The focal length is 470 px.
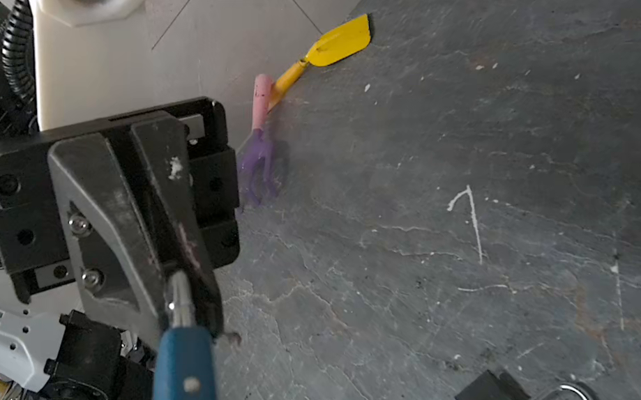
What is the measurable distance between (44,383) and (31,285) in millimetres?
307

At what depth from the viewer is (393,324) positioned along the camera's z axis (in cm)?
40.9

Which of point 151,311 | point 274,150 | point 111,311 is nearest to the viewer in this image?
point 151,311

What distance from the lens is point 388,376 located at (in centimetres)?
38.9

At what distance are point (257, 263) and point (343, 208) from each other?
0.384ft

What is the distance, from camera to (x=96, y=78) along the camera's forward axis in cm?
15.7

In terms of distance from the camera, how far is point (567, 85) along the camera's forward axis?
0.435 m

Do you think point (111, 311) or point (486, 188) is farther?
point (486, 188)

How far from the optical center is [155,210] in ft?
0.505

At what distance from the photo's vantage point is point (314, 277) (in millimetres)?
484

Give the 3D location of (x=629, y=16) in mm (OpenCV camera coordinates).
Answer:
(227, -134, 436)

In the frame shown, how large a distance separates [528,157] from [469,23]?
0.186 m

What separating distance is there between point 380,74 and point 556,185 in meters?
0.249

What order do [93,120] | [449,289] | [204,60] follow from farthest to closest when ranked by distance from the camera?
[204,60] → [449,289] → [93,120]

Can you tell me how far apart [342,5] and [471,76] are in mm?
360

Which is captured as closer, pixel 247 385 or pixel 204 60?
pixel 247 385

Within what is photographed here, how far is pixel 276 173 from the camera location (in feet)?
2.021

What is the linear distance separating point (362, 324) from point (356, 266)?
0.181 ft

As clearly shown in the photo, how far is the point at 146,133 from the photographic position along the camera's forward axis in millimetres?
154

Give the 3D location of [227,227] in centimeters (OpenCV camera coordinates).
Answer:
(-4.1, 1.1, 19.9)

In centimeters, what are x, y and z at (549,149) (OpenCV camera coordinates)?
(16.4, -3.7, 41.4)

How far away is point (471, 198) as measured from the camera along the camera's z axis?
1.409 ft

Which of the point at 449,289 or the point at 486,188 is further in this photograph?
the point at 486,188
